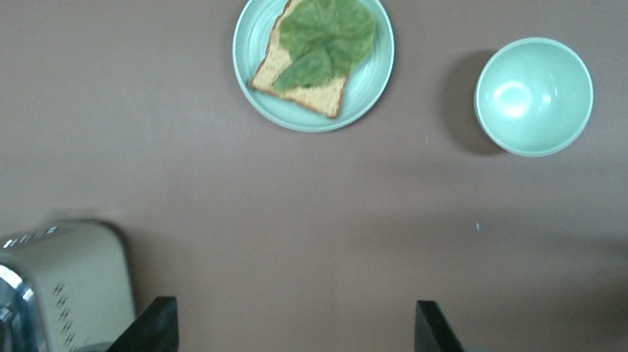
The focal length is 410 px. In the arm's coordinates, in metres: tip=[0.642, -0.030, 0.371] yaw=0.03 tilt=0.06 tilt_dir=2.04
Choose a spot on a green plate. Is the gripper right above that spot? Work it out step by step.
Green plate: pixel (259, 15)
Where the gripper would land: (323, 208)
Error right in the picture ≈ -0.074 m
Error up in the picture ≈ 0.248 m
Picture right, in the arm's axes = (cos(yaw), sin(yaw)) = (cos(0.03), sin(0.03)) = (1.000, 0.030)
Picture up, in the arm's axes = (-sin(yaw), cos(yaw)) = (-0.030, 1.000)
Move = error right × picture right + error up × picture up = -0.074 × (1.000, 0.030) + 0.248 × (-0.030, 1.000) = (-0.081, 0.246) m
Target = tip + move = (0.642, -0.030) + (-0.081, 0.246) = (0.561, 0.216) m
Distance to move = √((-0.081)² + 0.246²) = 0.259 m
Lined up (within 0.02 m)? 0.259 ≥ 0.02, so no
